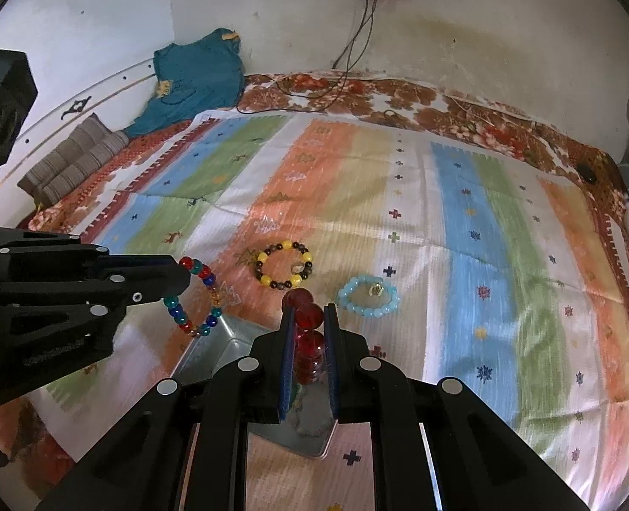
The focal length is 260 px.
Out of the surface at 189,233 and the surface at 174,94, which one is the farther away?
I'd go with the surface at 174,94.
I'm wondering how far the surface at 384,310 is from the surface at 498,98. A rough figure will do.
Straight line: 95cm.
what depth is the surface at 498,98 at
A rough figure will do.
66cm.
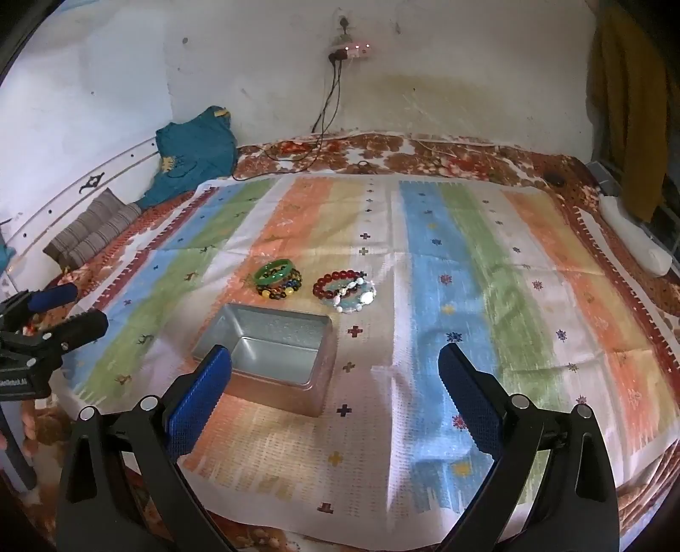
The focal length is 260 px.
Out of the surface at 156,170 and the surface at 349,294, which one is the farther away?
I'd go with the surface at 156,170.
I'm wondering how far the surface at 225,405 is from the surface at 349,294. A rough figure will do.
Straight line: 24cm.
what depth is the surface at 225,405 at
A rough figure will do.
26cm.
